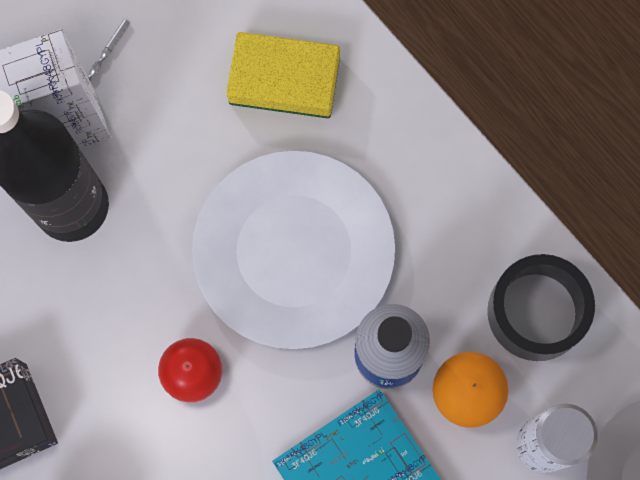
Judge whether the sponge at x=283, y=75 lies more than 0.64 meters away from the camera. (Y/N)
Y
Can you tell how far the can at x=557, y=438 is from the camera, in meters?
Close to 1.11 meters.
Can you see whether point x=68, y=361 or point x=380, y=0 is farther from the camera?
My answer is point x=380, y=0.
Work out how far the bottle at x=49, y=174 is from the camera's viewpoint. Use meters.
1.11 meters.
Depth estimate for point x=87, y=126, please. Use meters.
1.27 meters or so.
